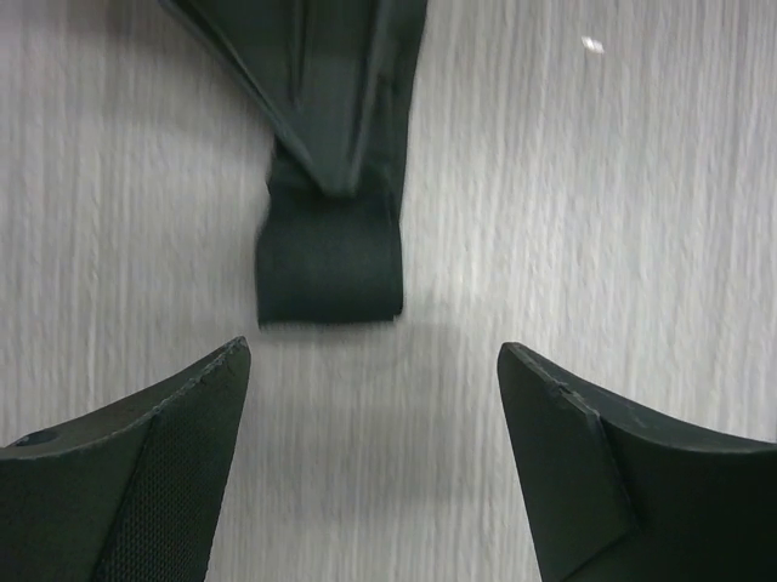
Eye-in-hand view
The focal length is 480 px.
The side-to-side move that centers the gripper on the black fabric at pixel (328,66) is 0.014 m to the left.
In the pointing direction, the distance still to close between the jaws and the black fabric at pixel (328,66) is 0.060 m.
